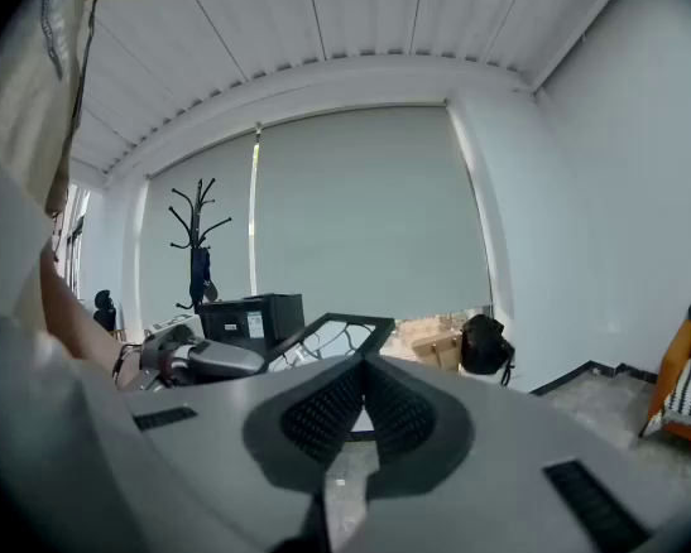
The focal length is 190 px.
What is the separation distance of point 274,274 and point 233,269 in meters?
0.372

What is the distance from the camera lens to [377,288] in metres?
1.225

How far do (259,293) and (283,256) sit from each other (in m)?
0.319

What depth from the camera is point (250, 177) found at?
53.97 inches

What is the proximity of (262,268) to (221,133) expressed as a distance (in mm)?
1429

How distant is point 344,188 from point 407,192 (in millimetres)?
446

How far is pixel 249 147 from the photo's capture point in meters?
1.385

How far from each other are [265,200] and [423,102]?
1538 millimetres

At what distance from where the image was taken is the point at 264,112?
1274 millimetres

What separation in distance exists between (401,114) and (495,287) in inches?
60.77

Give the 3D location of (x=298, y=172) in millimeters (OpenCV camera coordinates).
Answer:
(-366, -774, 1301)

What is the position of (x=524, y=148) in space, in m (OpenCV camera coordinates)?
(1.321, -0.936, 0.862)

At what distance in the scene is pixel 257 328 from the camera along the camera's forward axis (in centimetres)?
70.9

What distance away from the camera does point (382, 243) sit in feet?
4.002

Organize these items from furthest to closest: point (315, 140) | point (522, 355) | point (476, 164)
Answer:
point (315, 140) > point (476, 164) > point (522, 355)

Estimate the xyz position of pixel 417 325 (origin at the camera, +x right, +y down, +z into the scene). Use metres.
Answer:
(0.587, 0.411, 1.494)

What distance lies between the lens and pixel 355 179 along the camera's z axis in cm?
124.3

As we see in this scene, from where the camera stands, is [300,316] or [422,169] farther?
[422,169]

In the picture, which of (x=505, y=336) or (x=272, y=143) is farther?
(x=272, y=143)

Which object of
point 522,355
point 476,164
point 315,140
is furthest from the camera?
point 315,140

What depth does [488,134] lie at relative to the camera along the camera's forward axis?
90.6 centimetres

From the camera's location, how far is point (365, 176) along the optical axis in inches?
48.59

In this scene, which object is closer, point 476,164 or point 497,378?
point 497,378
